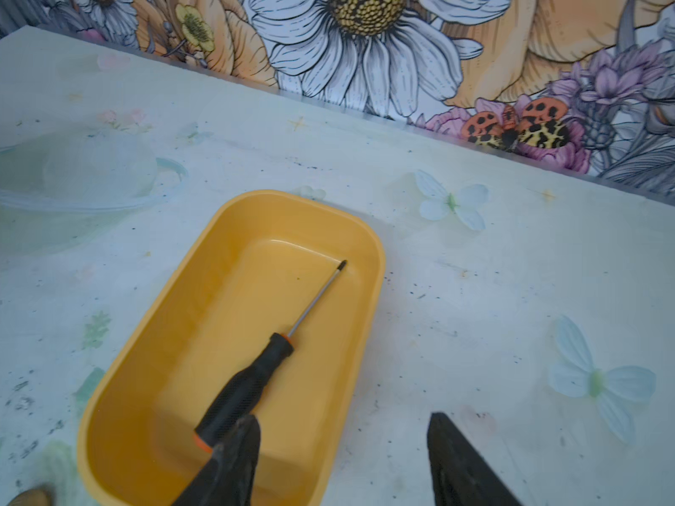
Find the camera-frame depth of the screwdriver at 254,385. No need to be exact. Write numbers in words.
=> Twenty-three centimetres.
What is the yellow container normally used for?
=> Holding small items
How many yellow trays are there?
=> Just one
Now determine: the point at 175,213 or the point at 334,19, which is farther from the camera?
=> The point at 334,19.
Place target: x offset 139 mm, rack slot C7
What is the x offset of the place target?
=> 139 mm
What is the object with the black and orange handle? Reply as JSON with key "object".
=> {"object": "screwdriver"}
